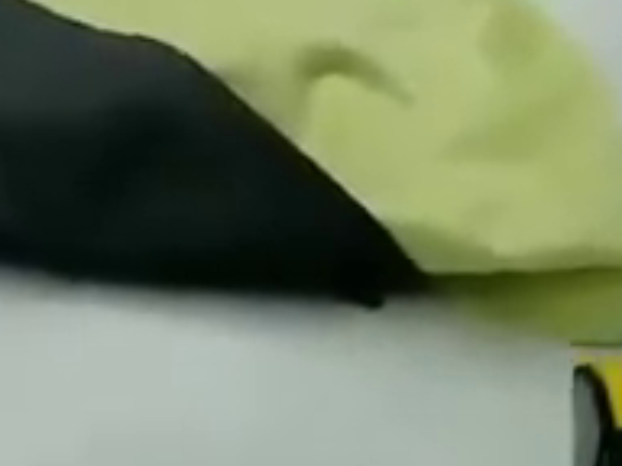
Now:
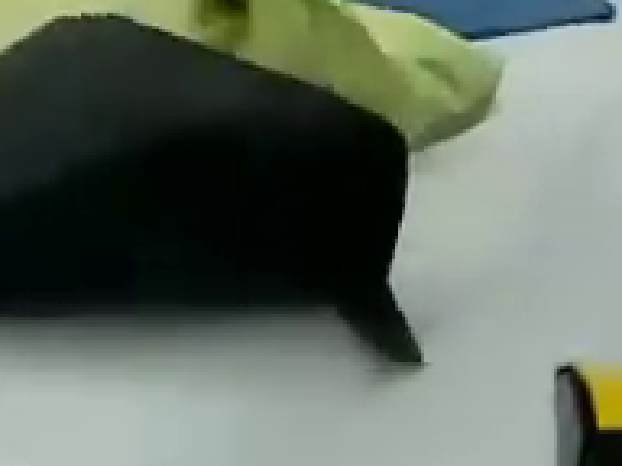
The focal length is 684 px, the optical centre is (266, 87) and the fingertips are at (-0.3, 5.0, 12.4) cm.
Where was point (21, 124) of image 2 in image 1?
[69, 73]
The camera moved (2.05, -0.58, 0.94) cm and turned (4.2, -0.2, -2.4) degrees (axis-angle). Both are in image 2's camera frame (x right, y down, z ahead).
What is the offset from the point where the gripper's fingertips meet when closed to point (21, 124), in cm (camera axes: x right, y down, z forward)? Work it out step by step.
In image 1: (69, 73)
Lens distortion: too large to triangulate
Estimated depth ~ 18.9 cm
Right of the camera ~ -7.1 cm
Down from the camera ~ 1.1 cm
Offset = (right, down, depth) - fingertips = (-7.1, 1.1, 18.9) - (-0.3, 5.0, 12.4) = (-6.8, -3.9, 6.5) cm
Would closing now pinch that exact spot? no
